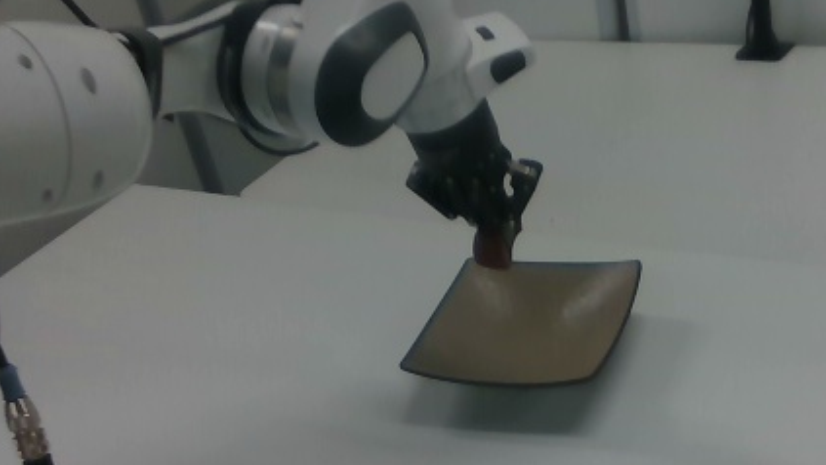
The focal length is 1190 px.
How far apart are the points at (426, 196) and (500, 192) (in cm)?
6.9
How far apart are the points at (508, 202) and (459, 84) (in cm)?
16.2
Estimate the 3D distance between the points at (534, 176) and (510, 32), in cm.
12.8
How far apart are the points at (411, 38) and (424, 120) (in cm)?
10.3
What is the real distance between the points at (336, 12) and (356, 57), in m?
0.04
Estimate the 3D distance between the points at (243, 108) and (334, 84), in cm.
9.3
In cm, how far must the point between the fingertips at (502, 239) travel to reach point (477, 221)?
3.8
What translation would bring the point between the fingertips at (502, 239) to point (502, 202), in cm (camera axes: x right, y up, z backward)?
0.1, 3.2, 4.2
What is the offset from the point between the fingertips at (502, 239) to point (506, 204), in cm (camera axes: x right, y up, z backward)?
0.4, 3.0, 4.8
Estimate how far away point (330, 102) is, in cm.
82.8
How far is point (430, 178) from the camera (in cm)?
106.9
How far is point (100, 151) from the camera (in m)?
0.66
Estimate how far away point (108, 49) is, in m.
0.67
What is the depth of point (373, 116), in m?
0.85
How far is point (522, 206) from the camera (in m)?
1.05
